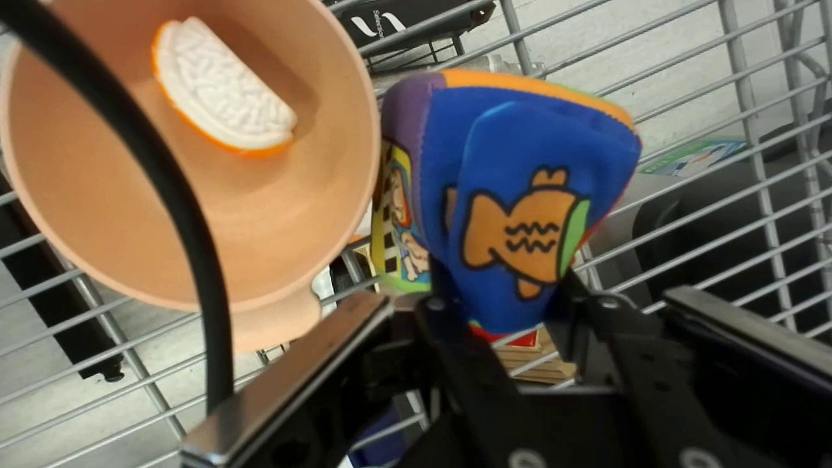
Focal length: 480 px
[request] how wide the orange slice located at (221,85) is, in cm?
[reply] 3.0 centimeters
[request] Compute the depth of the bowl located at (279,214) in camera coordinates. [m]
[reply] 0.211 meters
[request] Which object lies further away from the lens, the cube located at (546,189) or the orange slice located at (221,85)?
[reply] the orange slice
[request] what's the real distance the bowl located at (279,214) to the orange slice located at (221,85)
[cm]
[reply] 5.9 centimeters
